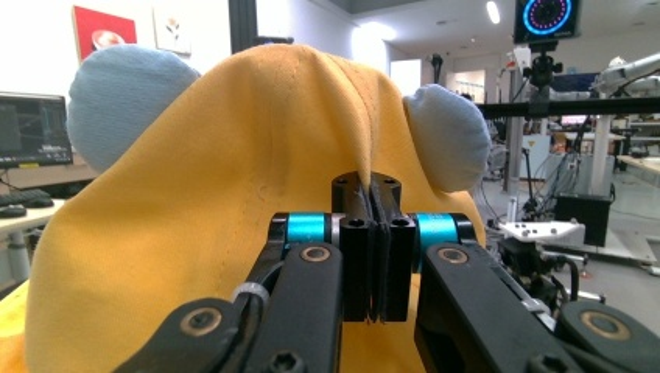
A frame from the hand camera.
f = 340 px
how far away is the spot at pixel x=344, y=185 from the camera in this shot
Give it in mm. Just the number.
111
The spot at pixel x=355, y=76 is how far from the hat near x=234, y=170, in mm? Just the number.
65
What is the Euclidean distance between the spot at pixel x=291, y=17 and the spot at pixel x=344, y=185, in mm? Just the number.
4846
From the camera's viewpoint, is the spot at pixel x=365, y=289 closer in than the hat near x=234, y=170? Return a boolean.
True
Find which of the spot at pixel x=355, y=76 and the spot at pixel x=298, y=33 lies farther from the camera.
spot at pixel x=298, y=33
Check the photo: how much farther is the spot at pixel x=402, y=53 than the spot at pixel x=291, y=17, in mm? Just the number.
1382
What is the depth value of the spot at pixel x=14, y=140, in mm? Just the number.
1452
